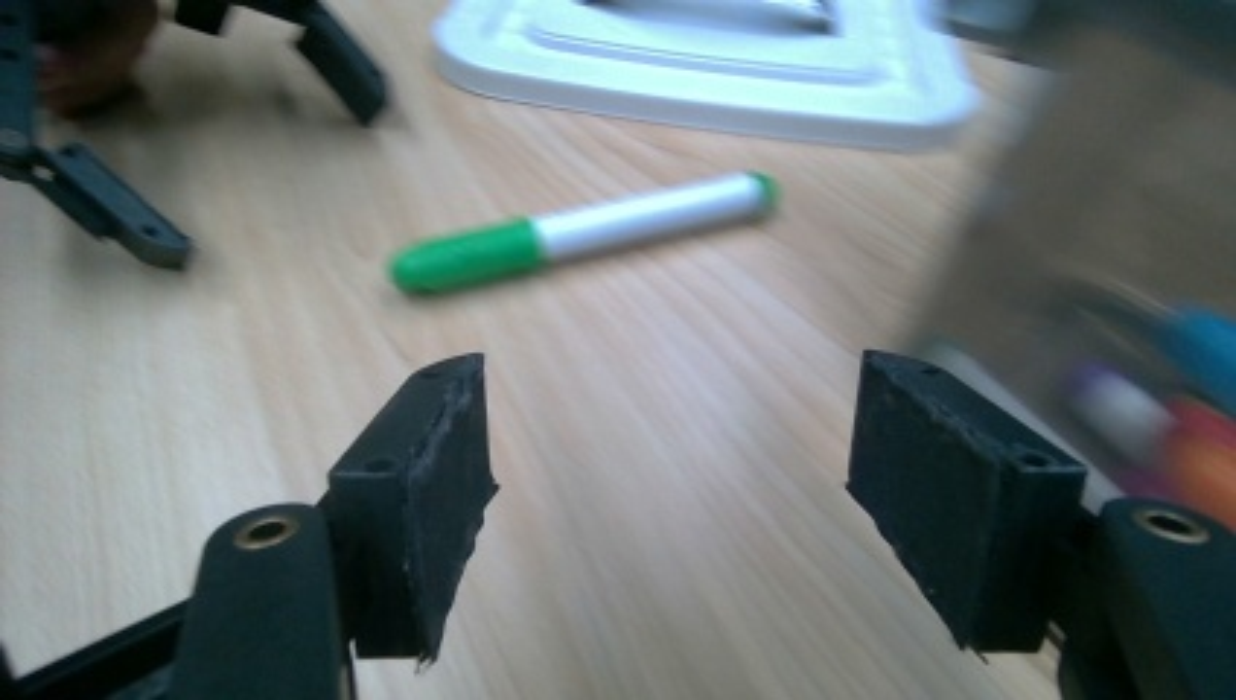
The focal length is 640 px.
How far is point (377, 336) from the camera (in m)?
0.193
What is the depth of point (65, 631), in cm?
14.0
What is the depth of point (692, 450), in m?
0.176
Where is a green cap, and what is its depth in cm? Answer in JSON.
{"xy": [488, 255], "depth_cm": 19.7}
